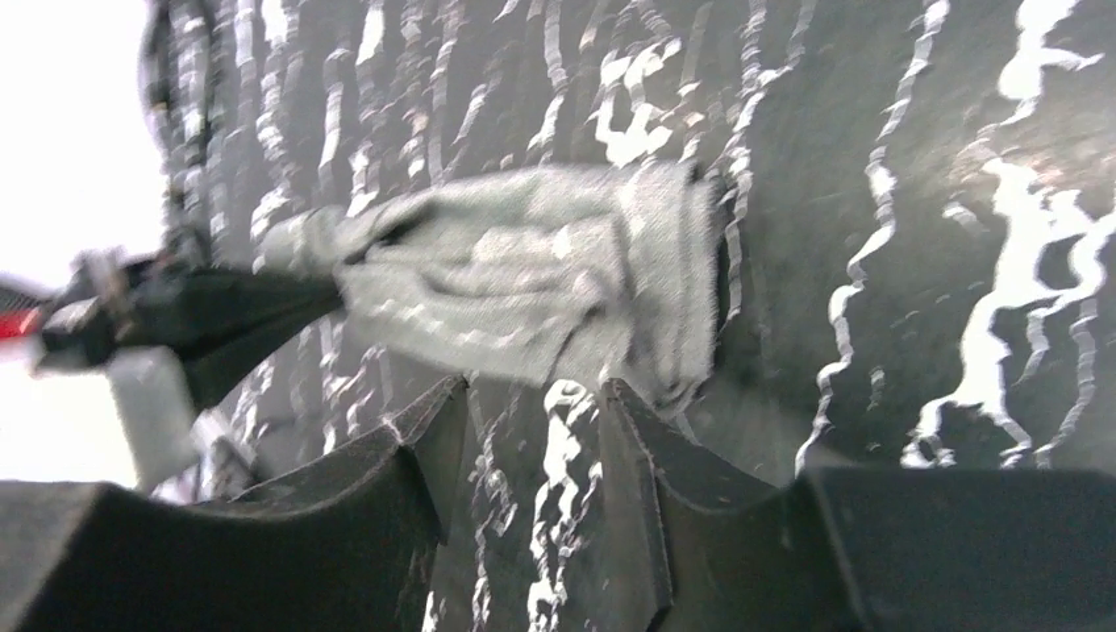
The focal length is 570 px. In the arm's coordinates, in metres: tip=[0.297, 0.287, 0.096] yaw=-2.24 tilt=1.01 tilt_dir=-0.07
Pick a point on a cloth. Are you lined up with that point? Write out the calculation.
Cloth: pixel (528, 275)
Spot straight below the gripper: (676, 354)
Offset right in the picture ≈ -0.062 m
Offset up in the picture ≈ 0.028 m
Picture right, in the arm's axes = (cos(yaw), sin(yaw)) = (cos(-2.24), sin(-2.24)) = (-0.620, -0.784)
Picture up, in the arm's axes = (-sin(yaw), cos(yaw)) = (0.784, -0.620)
Move = offset right × picture right + offset up × picture up = -0.062 × (-0.620, -0.784) + 0.028 × (0.784, -0.620) = (0.060, 0.031) m
New position = tip + move = (0.297, 0.287) + (0.060, 0.031) = (0.357, 0.318) m
Distance to move = √(0.060² + 0.031²) = 0.068 m
Lined up (within 0.02 m)? 0.068 ≥ 0.02, so no
